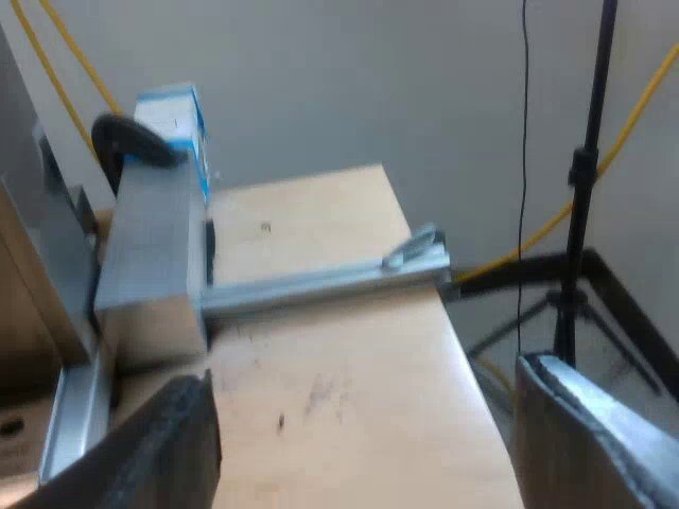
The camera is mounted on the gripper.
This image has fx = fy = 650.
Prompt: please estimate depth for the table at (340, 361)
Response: about 22.5 in

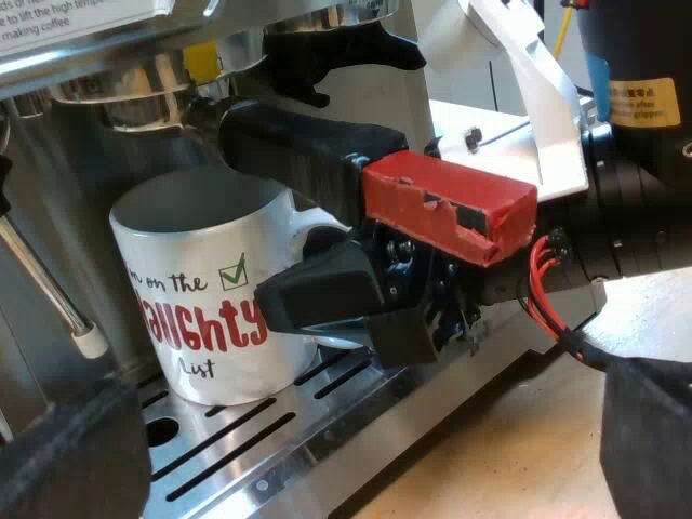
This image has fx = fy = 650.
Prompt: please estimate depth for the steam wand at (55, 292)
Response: about 12.0 in

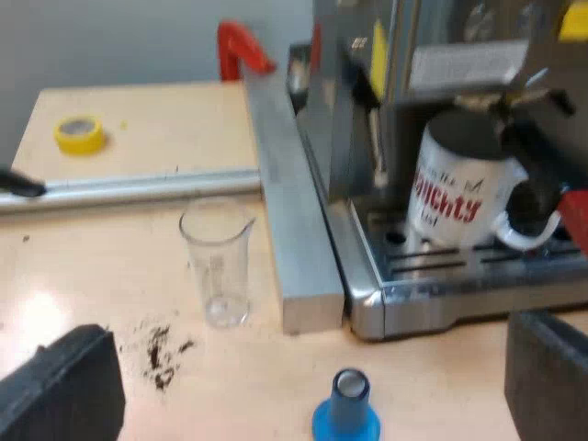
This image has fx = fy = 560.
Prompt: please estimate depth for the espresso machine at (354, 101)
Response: about 18.2 in

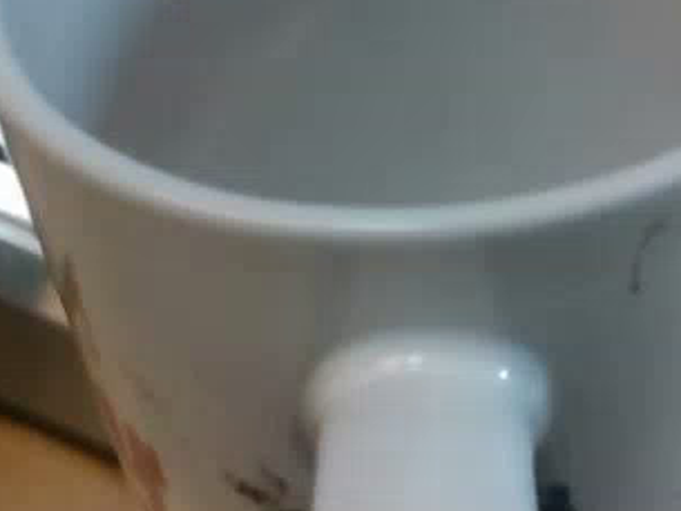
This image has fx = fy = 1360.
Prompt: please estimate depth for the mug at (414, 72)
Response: about 6.9 in

